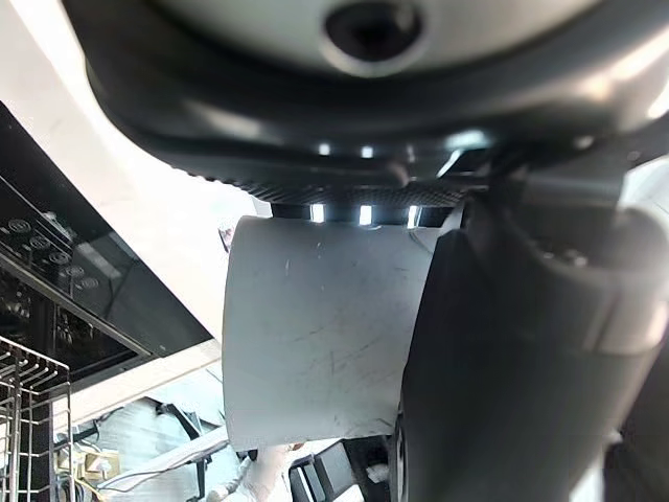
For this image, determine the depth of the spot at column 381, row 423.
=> Approximately 86 millimetres
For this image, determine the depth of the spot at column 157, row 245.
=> Approximately 325 millimetres
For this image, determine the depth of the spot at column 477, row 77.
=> Approximately 42 millimetres
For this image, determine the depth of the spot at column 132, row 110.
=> Approximately 49 millimetres
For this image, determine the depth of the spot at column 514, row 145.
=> Approximately 49 millimetres
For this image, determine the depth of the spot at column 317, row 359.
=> Approximately 81 millimetres
